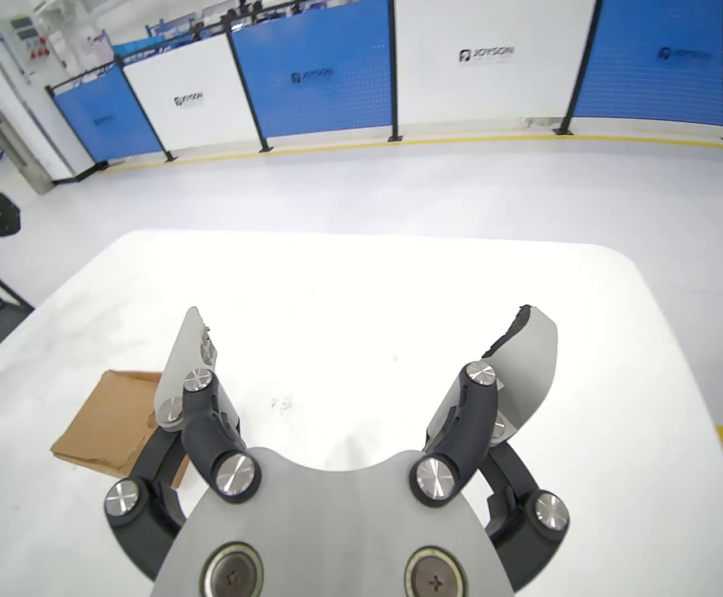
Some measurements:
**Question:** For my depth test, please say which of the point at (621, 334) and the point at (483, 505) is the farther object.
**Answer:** point at (621, 334)

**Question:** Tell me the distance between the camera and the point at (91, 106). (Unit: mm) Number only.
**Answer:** 2872

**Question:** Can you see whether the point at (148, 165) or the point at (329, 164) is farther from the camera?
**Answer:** point at (148, 165)

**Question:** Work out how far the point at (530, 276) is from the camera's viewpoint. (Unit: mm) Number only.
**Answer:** 354

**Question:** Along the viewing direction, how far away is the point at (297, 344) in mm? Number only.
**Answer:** 353

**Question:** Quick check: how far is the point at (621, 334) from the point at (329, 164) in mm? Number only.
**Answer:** 2404

